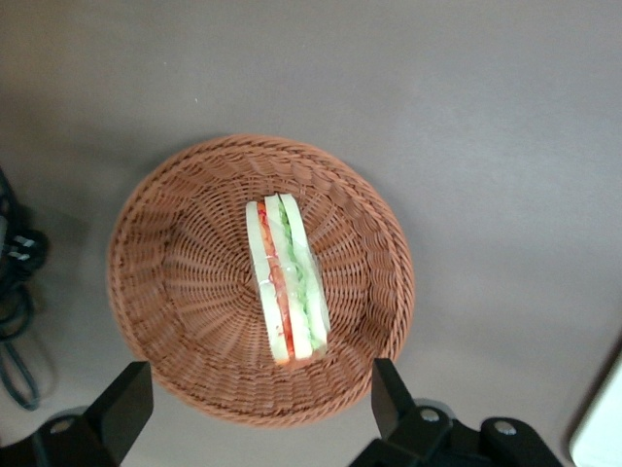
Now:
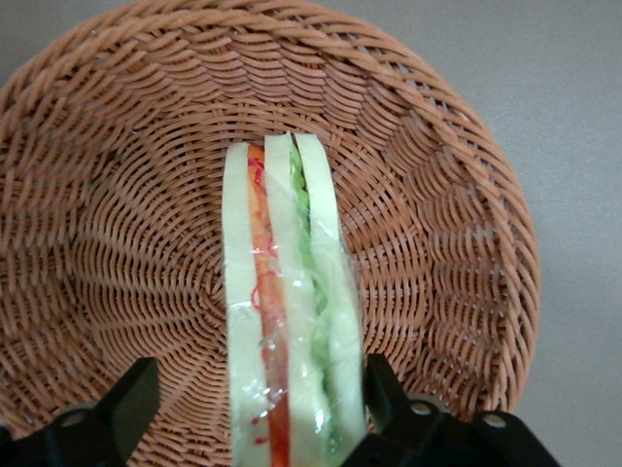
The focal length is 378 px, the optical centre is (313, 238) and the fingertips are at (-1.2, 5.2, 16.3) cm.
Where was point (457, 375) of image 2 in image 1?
[383, 311]
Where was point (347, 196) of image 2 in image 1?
[312, 221]
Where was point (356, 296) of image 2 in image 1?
[317, 272]
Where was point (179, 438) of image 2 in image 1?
[234, 371]
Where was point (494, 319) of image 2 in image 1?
[393, 279]
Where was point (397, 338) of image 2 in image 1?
[351, 297]
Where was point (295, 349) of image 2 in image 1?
[290, 297]
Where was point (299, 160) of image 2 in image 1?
[283, 208]
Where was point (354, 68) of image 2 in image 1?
[303, 164]
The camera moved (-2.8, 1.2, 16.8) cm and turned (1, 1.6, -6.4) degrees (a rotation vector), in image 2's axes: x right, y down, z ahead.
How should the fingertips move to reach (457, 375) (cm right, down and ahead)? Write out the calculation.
Same point in image 1: (383, 311)
Lens distortion: small
Corrected for the turn = (383, 311) rotated by (-1, -1.6, 6.4) degrees = (363, 324)
Disparity in x = 363 − 457 = -94 px
Pixels from centre = 363 − 313 = 50 px
Depth = (focal length × move right − pixels from centre × move ahead) ÷ disparity = (378 × (-2.8) − 50 × 16.8) ÷ (-94) = (-1058.4 − 840) ÷ (-94) = -1898.4 ÷ (-94) = 20.2 cm
Right of the camera = (x − centre x) × depth ÷ focal length = (457 − 313) × 20.2 ÷ 378 = 7.7 cm
Down from the camera = (y − centre y) × depth ÷ focal length = (375 − 238) × 20.2 ÷ 378 = 7.3 cm
Offset = (right, down, depth) − fingertips = (7.7, 7.3, 20.2) − (-1.2, 5.2, 16.3) = (8.9, 2.1, 3.9) cm
Between the fingers? no
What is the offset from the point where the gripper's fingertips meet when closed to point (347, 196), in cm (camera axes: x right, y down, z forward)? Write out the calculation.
Same point in image 1: (312, 221)
Lens distortion: small
Corrected for the turn = (312, 221) rotated by (-1, -1.6, 6.4) degrees = (303, 227)
Disparity in x = 303 − 347 = -44 px
Pixels from centre = 303 − 313 = -10 px
Depth = (focal length × move right − pixels from centre × move ahead) ÷ disparity = (378 × (-2.8) − (-10) × 16.8) ÷ (-44) = (-1058.4 − (-168)) ÷ (-44) = -890.4 ÷ (-44) = 20.2 cm
Right of the camera = (x − centre x) × depth ÷ focal length = (347 − 313) × 20.2 ÷ 378 = 1.8 cm
Down from the camera = (y − centre y) × depth ÷ focal length = (196 − 238) × 20.2 ÷ 378 = -2.2 cm
Offset = (right, down, depth) − fingertips = (1.8, -2.2, 20.2) − (-1.2, 5.2, 16.3) = (3.0, -7.4, 3.9) cm
Between the fingers? no
